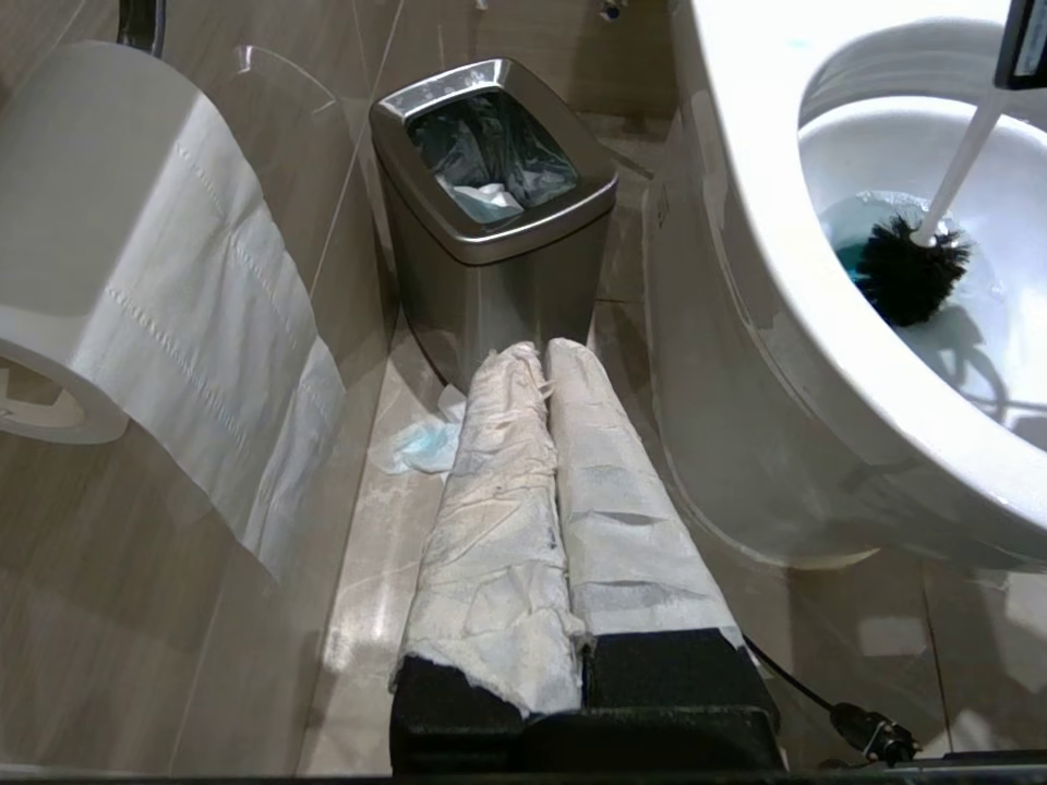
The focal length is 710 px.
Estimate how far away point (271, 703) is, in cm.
59.8
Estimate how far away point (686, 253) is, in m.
0.754
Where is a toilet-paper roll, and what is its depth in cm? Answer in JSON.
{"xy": [95, 263], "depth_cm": 18.4}
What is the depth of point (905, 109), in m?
0.581
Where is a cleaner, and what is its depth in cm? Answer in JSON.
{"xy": [910, 276], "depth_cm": 60.7}
